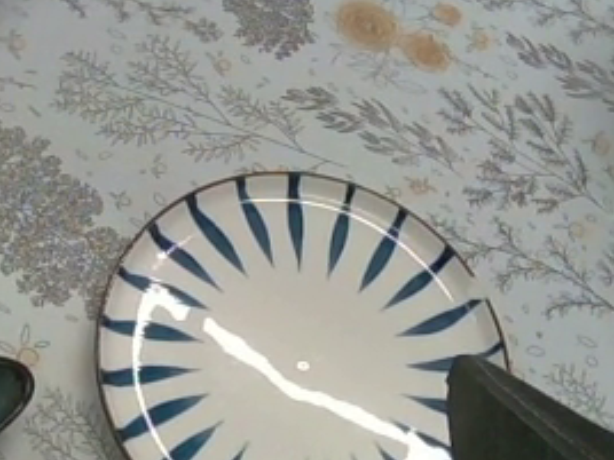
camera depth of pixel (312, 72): 53.8 cm.
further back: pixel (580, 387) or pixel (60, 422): Pixel (580, 387).
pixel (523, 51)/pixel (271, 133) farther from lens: Pixel (523, 51).
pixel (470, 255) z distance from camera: 50.4 cm.
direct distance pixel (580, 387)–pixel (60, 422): 26.7 cm.
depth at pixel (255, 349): 43.5 cm.
